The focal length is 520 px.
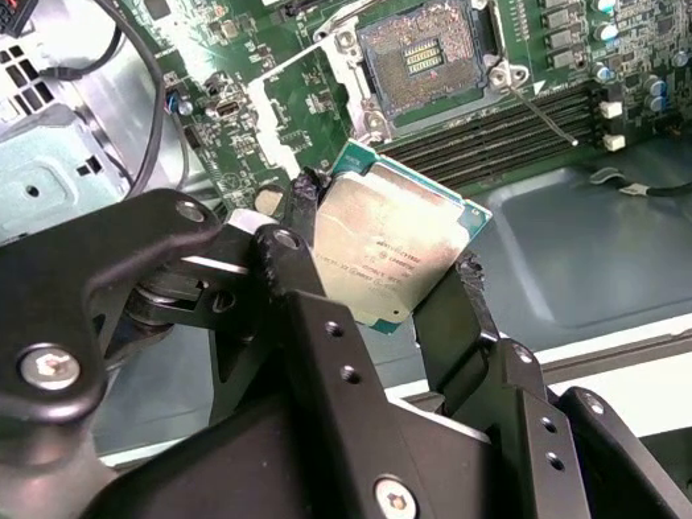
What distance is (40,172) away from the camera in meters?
0.235

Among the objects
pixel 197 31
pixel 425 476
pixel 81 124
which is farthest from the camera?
pixel 197 31

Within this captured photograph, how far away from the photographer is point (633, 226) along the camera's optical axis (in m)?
0.261

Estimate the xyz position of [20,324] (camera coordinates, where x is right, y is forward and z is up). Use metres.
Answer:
(-0.041, 0.064, -0.008)

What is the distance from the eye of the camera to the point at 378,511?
0.195 ft

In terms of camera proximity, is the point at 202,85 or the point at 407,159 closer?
the point at 202,85

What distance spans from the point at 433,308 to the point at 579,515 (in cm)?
7.9

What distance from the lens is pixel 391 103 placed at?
295 mm

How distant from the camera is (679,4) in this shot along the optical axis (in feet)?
0.878

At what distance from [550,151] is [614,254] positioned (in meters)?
0.087

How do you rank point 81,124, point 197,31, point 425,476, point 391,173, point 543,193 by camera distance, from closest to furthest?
point 425,476, point 391,173, point 81,124, point 197,31, point 543,193

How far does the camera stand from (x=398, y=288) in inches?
6.13

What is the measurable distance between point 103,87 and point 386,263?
0.244 meters

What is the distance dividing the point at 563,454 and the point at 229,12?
264mm

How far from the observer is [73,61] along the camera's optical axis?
30.0 centimetres

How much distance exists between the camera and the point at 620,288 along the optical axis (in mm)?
230

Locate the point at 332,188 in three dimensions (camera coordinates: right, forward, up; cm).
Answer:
(-0.4, 13.5, 1.8)

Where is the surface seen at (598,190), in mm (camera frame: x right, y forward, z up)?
(142, 295, 39)

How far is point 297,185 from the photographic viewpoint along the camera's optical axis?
0.142 m

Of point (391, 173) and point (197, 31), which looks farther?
point (197, 31)

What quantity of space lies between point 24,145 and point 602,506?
25.1 centimetres

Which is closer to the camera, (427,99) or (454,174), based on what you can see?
(427,99)
